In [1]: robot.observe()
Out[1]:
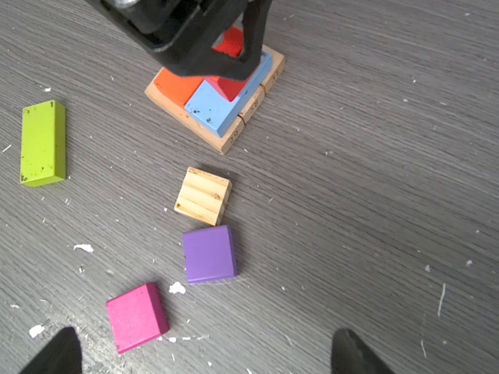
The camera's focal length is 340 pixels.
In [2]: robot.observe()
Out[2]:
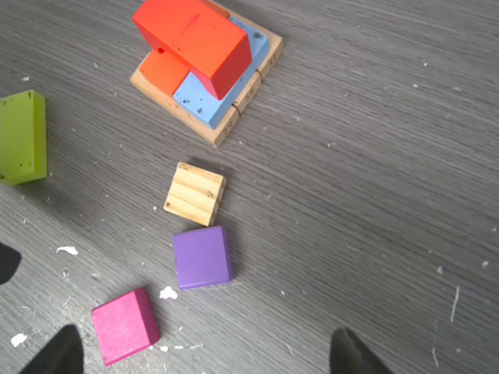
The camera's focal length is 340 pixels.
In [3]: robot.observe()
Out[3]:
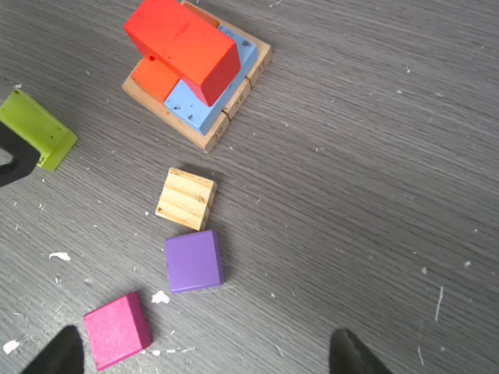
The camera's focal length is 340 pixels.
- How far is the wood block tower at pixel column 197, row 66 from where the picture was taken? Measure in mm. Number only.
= 175
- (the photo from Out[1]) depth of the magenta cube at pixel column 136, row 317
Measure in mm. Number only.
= 209
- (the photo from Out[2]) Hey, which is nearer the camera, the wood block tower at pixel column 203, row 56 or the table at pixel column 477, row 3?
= wood block tower
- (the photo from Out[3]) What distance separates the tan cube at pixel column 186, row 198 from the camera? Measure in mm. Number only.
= 206
